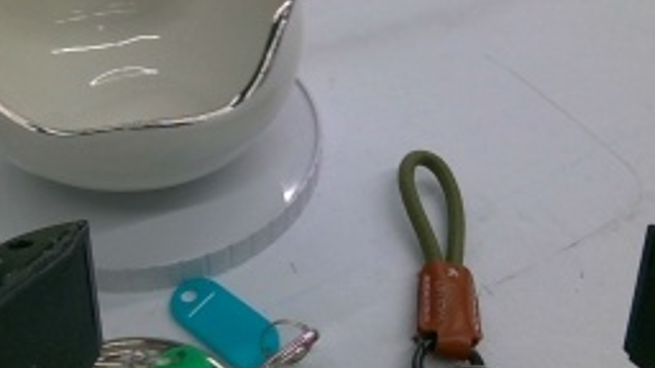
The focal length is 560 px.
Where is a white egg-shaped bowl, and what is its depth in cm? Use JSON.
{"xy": [108, 16], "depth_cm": 25.0}
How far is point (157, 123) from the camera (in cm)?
17.6
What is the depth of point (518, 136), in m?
0.30
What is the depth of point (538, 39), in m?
0.37
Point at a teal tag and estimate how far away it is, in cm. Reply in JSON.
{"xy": [226, 323], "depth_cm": 20.9}
